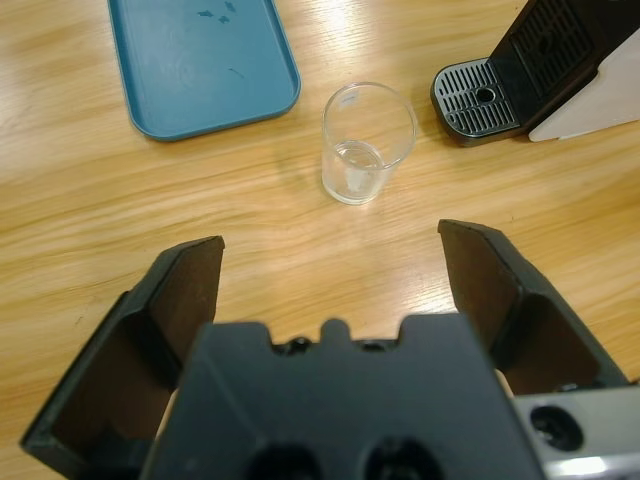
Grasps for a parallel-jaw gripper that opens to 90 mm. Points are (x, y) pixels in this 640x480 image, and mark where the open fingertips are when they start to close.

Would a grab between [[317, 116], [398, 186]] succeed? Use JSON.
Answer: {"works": true}

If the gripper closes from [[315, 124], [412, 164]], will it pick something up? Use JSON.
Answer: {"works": true}

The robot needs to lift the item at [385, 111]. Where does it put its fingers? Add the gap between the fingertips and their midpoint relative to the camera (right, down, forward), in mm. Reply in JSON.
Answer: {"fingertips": [[313, 125], [414, 161]], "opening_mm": 90, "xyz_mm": [31, -97, 249]}

